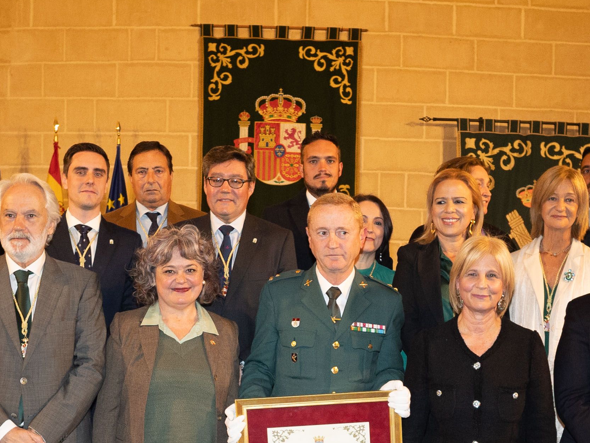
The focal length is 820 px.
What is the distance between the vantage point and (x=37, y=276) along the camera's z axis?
9.36ft

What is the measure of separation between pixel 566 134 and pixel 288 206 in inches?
164

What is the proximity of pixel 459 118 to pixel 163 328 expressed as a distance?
5.20 m

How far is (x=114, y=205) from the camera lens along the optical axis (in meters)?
6.29

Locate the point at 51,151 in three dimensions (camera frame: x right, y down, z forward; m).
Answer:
(-2.14, -0.59, 7.25)

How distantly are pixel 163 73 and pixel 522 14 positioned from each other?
3.20 m

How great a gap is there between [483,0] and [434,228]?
15.6 feet

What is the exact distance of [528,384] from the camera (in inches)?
108

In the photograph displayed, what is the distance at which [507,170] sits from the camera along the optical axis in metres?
7.44

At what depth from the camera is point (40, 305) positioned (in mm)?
2785

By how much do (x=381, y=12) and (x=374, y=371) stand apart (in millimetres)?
5248

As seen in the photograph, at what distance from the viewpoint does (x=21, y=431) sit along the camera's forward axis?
2.59 meters

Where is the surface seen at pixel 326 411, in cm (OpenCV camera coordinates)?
(10, 62, 262)

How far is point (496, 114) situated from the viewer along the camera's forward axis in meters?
7.53

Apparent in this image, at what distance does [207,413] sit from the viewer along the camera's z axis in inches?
108

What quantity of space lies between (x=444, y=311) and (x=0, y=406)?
1677mm

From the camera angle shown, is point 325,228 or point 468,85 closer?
point 325,228

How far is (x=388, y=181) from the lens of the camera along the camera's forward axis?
7442mm

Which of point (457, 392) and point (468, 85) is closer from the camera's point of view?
point (457, 392)

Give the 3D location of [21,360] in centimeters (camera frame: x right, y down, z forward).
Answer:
(-94, 48, 275)

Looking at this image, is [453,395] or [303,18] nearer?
[453,395]
